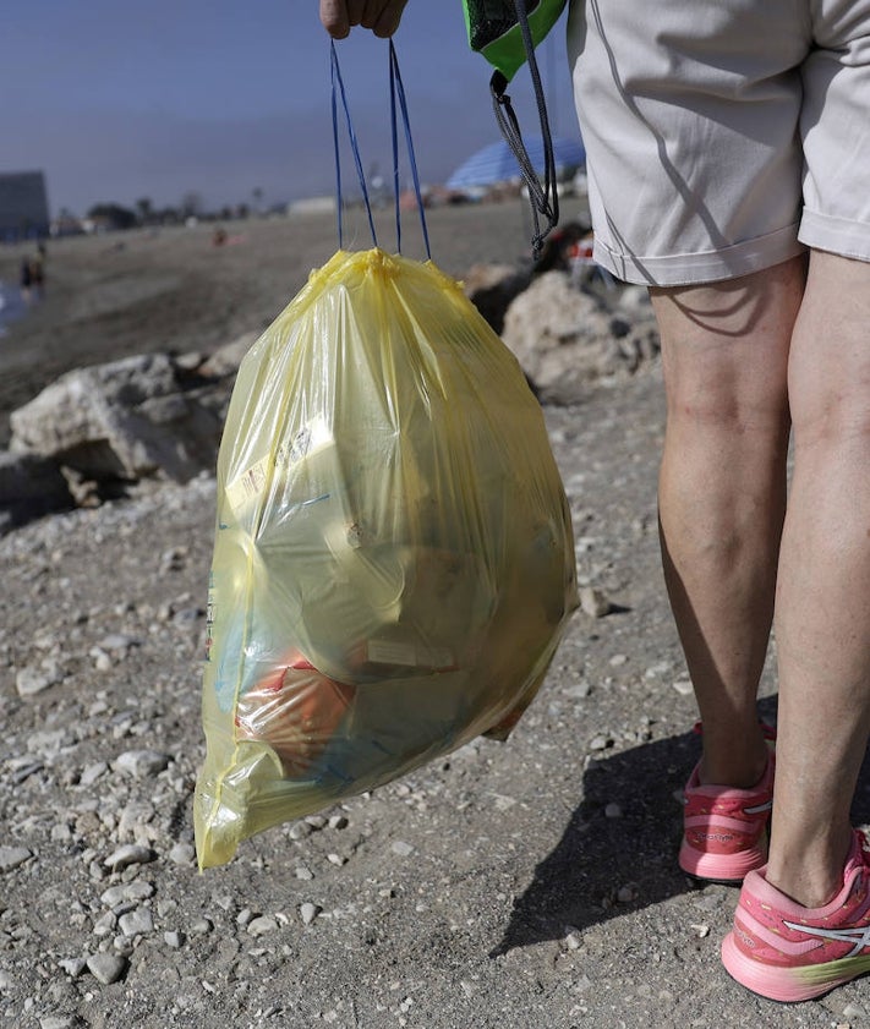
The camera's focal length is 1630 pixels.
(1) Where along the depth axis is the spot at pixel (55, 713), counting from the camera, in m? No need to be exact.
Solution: 2.0
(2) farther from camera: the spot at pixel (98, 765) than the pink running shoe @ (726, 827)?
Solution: yes
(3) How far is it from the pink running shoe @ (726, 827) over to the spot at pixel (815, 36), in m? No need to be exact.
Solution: 0.7
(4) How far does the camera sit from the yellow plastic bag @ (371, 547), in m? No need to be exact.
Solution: 1.4
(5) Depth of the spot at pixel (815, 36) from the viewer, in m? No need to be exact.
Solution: 1.3
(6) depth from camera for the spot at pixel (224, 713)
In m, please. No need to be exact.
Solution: 1.4
